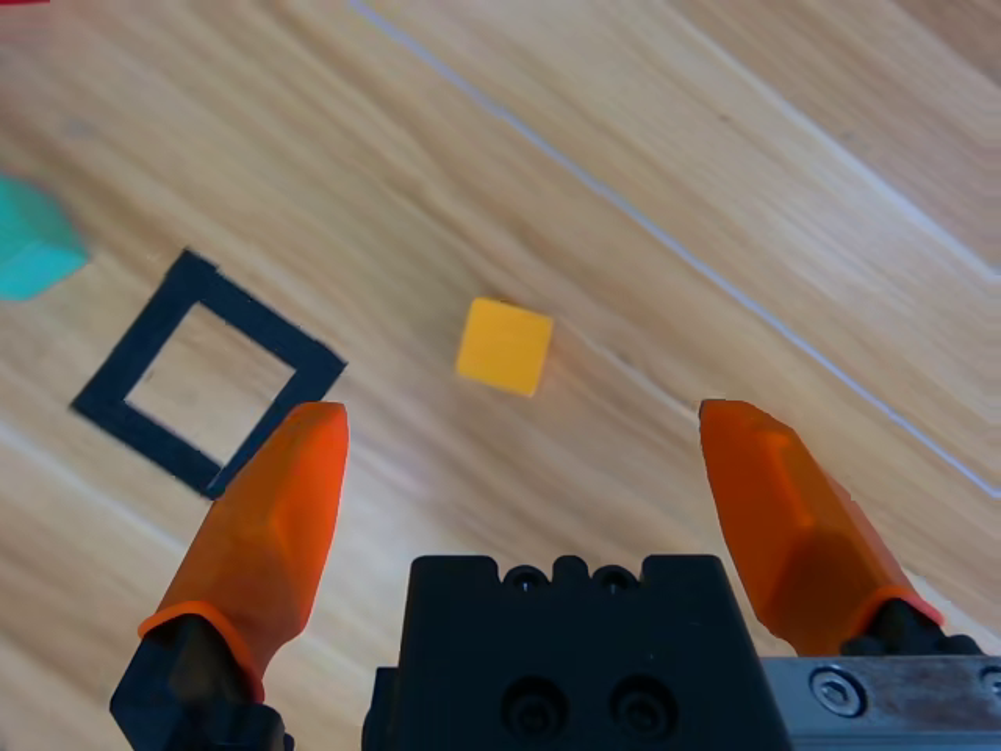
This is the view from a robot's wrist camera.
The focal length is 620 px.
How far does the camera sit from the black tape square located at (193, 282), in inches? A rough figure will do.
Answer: Around 12 inches.
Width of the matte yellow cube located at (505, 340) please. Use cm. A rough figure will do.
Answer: Around 4 centimeters.
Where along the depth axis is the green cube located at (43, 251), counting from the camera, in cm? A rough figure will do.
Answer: Around 28 centimeters.
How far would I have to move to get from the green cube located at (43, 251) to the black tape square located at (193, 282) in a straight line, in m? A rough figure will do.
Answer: Around 0.06 meters.
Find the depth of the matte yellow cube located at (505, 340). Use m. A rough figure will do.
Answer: Around 0.29 meters.
